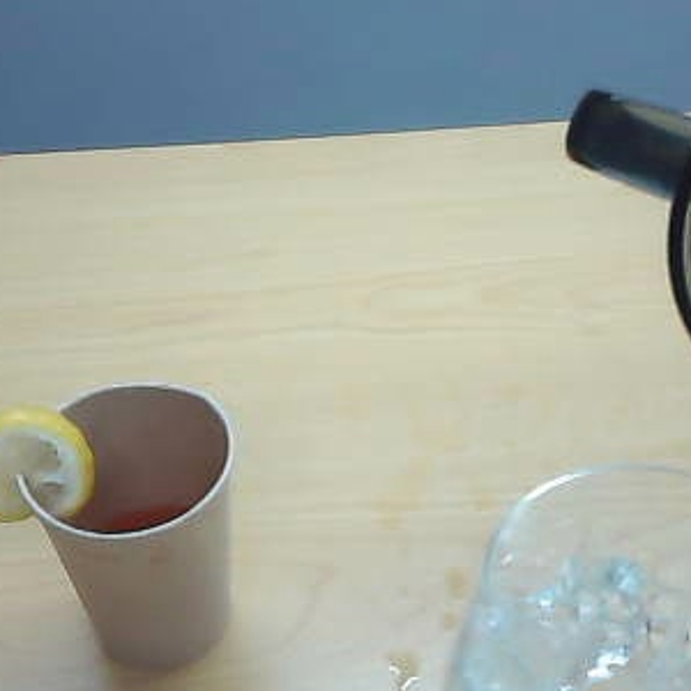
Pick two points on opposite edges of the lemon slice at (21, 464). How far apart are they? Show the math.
Actual span ≈ 3.8 cm
Edges: (21, 406), (21, 517)
Span in the image = 517 - 406 = 111 px
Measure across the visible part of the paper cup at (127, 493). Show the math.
Actual span ≈ 10.5 cm
Edges: (123, 661), (131, 385)
Span in the image = √((131 - 123)² + (661 - 385)²) = 276 px
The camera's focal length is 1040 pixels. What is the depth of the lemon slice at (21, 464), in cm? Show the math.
Depth = focal length × actual span / span in the image = 1040 × 3.8 / 111 = 35.6 cm
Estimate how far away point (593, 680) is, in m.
0.406
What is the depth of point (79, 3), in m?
0.639
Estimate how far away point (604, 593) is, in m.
0.437
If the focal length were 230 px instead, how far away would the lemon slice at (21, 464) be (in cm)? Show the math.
Depth = focal length × actual span / span in the image = 230 × 3.8 / 111 = 7.9 cm
